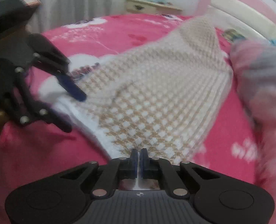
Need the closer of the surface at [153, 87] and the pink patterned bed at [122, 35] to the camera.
The surface at [153, 87].
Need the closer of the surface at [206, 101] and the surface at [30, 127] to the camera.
The surface at [30, 127].
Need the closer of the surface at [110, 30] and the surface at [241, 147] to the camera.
The surface at [241, 147].
